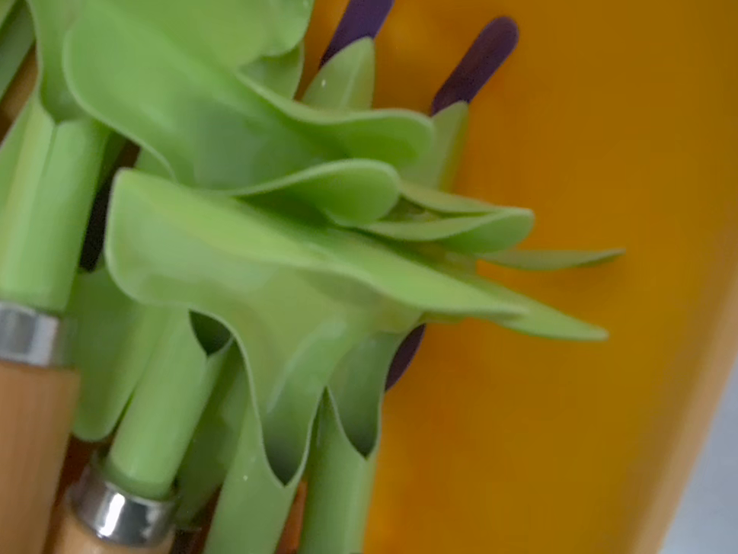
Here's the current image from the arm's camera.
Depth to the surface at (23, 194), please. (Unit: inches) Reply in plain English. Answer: From where the picture was taken, the surface at (23, 194) is about 2.9 inches away.
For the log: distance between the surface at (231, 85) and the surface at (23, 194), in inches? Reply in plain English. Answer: Measured in 3D, the distance from the surface at (231, 85) to the surface at (23, 194) is 1.6 inches.
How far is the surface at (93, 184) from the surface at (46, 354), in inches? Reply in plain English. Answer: A string stretched from the surface at (93, 184) to the surface at (46, 354) would measure 1.1 inches.
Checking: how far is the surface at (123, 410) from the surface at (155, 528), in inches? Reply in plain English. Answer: As the crow flies, the surface at (123, 410) to the surface at (155, 528) is 0.8 inches.
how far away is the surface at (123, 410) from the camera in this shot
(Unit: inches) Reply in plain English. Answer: The camera's distance to the surface at (123, 410) comes out to 3.5 inches.
